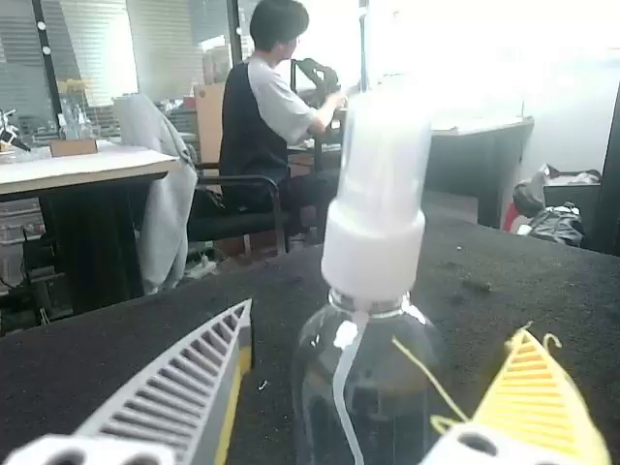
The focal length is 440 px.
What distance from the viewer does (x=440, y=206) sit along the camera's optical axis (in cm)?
209.5

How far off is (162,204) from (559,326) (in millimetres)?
1313

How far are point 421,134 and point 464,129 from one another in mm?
1964

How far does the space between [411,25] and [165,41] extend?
147.3cm

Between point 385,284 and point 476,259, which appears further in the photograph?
point 476,259

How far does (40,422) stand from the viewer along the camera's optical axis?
0.724 ft

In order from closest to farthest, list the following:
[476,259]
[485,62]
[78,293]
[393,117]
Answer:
[393,117] → [476,259] → [78,293] → [485,62]

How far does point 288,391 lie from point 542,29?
2.209 m

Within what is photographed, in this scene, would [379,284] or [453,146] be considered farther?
[453,146]

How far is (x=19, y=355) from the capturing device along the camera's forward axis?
0.279 metres

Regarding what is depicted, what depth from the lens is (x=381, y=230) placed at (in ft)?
0.304

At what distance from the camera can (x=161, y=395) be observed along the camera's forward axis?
88 mm

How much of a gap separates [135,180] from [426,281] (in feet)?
3.326

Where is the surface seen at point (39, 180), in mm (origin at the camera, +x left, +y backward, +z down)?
(624, -1064, -110)

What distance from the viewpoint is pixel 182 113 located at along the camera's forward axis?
2.724 metres

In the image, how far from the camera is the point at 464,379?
0.238 metres

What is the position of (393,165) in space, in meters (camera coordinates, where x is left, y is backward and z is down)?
(-0.019, -0.088, -0.012)

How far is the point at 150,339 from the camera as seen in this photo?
0.290 metres

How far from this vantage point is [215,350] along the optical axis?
0.334 feet

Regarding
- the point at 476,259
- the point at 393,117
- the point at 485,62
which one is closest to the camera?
the point at 393,117

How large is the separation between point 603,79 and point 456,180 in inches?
25.95

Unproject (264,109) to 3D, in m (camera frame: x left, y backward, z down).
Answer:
(0.131, -1.705, -0.451)
